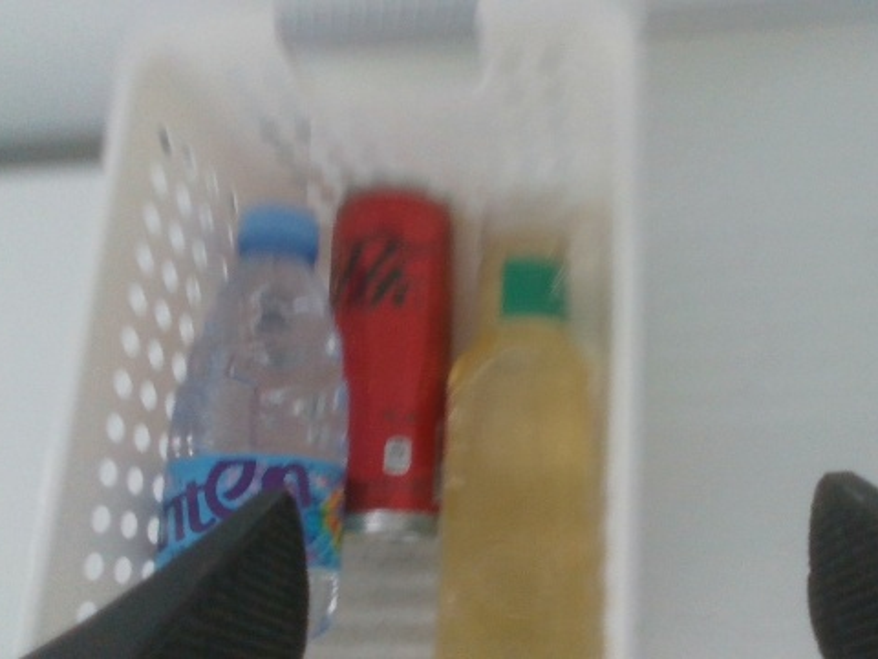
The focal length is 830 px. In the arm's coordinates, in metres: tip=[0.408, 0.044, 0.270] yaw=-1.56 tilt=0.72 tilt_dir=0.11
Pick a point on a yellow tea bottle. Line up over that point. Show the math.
Yellow tea bottle: at (522, 456)
Spot straight below the gripper: (604, 580)
Offset right in the picture ≈ -0.026 m
Offset up in the picture ≈ 0.043 m
Picture right, in the arm's axes = (cos(yaw), sin(yaw)) = (cos(-1.56), sin(-1.56)) = (0.011, -1.000)
Picture up, in the arm's axes = (-sin(yaw), cos(yaw)) = (1.000, 0.011)
Move = offset right · picture right + offset up · picture up = -0.026 · (0.011, -1.000) + 0.043 · (1.000, 0.011) = (0.043, 0.026) m
Goal = tip + move = (0.408, 0.044) + (0.043, 0.026) = (0.451, 0.070) m
Length of the move = √(0.043² + 0.026²) = 0.050 m
Lined up to begin with (within 0.02 m)? 0.050 ≥ 0.02, so no
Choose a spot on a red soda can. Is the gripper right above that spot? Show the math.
Red soda can: at (394, 348)
Spot straight below the gripper: (604, 580)
Offset right in the picture ≈ -0.079 m
Offset up in the picture ≈ 0.095 m
Picture right, in the arm's axes = (cos(yaw), sin(yaw)) = (cos(-1.56), sin(-1.56)) = (0.011, -1.000)
Picture up, in the arm's axes = (-sin(yaw), cos(yaw)) = (1.000, 0.011)
Move = offset right · picture right + offset up · picture up = -0.079 · (0.011, -1.000) + 0.095 · (1.000, 0.011) = (0.094, 0.080) m
Goal = tip + move = (0.408, 0.044) + (0.094, 0.080) = (0.502, 0.124) m
Length of the move = √(0.094² + 0.080²) = 0.123 m
Lined up (within 0.02 m)? 0.123 ≥ 0.02, so no
